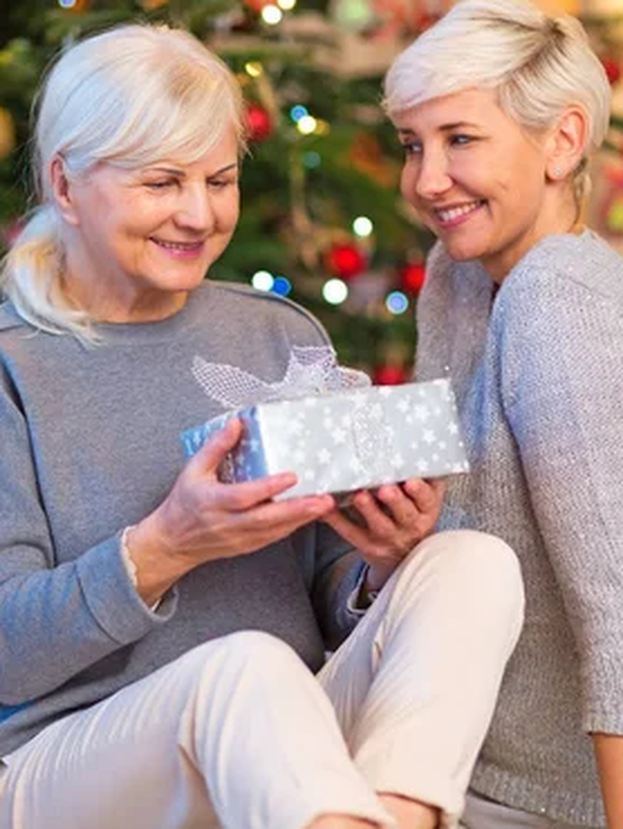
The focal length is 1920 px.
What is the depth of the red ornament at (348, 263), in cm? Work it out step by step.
Edges: (325, 261), (366, 261)
True size ≈ 6.5 cm
Apparent size = 366 − 325 = 41 px
Distance from the camera = focal length × true size ÷ apparent size = 1920 × 6.5 ÷ 41 = 304.4 cm
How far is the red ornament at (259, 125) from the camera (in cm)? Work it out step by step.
Edges: (256, 103), (256, 143)
True size ≈ 5.8 cm
Apparent size = 143 − 103 = 40 px
Distance from the camera = focal length × true size ÷ apparent size = 1920 × 5.8 ÷ 40 = 278.4 cm
